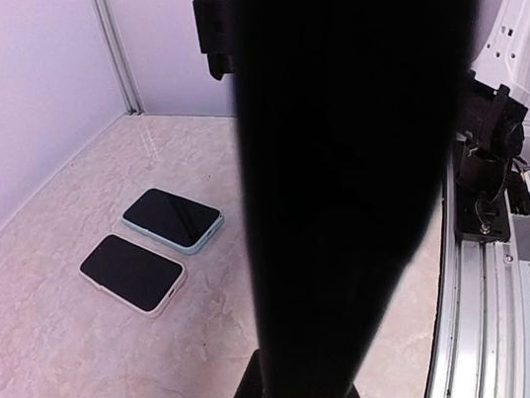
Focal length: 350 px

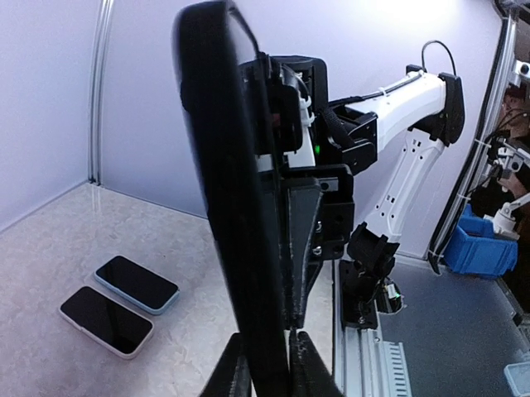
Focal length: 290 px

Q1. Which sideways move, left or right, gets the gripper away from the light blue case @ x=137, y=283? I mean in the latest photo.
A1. right

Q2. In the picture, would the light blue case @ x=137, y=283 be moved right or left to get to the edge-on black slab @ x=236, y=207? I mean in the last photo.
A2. right

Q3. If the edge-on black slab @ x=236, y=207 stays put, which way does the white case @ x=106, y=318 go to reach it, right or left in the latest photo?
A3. right

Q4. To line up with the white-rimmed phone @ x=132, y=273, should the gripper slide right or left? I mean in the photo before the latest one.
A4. left

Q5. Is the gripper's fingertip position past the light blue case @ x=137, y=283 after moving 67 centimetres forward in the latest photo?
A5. yes

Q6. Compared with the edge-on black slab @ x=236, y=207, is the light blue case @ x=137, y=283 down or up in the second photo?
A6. down

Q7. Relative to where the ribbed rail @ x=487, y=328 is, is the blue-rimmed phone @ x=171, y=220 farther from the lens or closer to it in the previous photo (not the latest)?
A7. farther

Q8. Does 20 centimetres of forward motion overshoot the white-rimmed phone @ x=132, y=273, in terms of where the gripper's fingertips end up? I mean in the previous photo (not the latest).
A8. no

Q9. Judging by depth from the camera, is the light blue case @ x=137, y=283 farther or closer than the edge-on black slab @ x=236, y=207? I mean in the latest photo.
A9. farther

